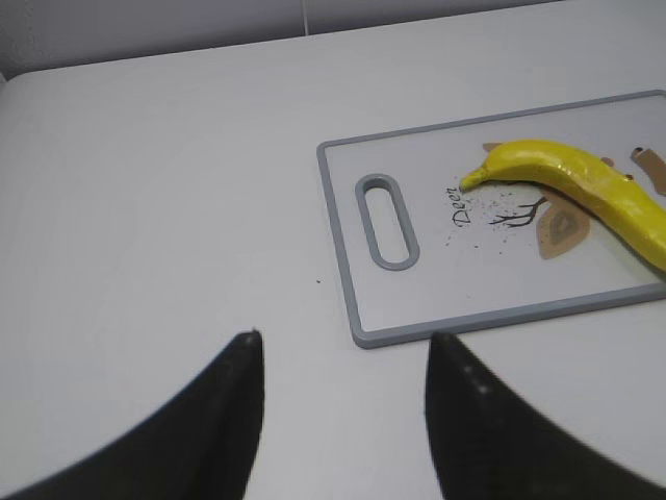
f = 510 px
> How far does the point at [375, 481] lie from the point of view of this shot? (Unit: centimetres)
approx. 31.6 centimetres
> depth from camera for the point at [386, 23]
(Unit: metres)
approx. 0.695 metres
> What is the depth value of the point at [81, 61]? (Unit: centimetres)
approx. 68.8 centimetres
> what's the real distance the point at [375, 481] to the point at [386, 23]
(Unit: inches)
approx. 22.9 inches
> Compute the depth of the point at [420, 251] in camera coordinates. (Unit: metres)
approx. 0.420 metres
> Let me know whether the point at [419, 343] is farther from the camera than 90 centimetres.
no
